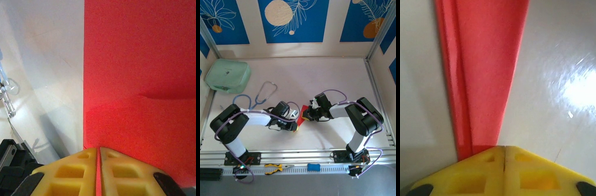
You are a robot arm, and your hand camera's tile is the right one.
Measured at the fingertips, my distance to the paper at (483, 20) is 0.06 metres.
